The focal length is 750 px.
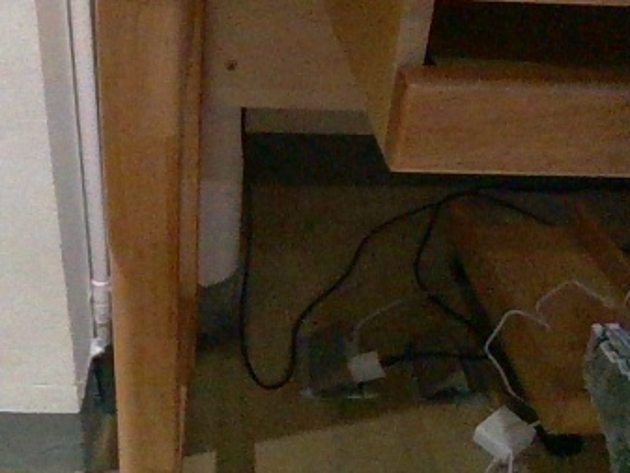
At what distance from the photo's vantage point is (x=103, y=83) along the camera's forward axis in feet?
1.066

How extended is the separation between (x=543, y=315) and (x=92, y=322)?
659 millimetres

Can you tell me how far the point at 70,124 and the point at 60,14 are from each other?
0.360 feet

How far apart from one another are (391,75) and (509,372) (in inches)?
35.31

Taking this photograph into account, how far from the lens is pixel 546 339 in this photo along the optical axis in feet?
3.620

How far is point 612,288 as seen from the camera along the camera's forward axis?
122.1cm

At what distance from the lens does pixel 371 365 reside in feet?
3.678

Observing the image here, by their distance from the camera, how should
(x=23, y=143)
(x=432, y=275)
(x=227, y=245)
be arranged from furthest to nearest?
1. (x=432, y=275)
2. (x=227, y=245)
3. (x=23, y=143)

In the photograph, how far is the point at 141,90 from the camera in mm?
327

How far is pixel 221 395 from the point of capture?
1042 millimetres

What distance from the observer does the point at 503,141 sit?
0.345 meters

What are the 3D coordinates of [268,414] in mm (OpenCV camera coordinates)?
(-65, 240, 1029)

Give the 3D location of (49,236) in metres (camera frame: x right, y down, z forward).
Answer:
(-0.262, 0.000, 0.714)

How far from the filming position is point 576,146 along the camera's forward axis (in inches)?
13.70

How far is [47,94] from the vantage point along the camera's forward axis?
63.2 cm

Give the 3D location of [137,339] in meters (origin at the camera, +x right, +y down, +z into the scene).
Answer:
(-0.100, 0.058, 0.417)

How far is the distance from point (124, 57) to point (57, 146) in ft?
1.267

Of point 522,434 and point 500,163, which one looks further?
point 522,434

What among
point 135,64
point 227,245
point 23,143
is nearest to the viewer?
point 135,64

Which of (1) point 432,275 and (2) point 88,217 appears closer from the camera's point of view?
(2) point 88,217

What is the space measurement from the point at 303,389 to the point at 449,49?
79.3cm

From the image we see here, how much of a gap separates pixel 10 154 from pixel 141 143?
14.59 inches

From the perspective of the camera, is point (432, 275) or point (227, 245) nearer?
point (227, 245)
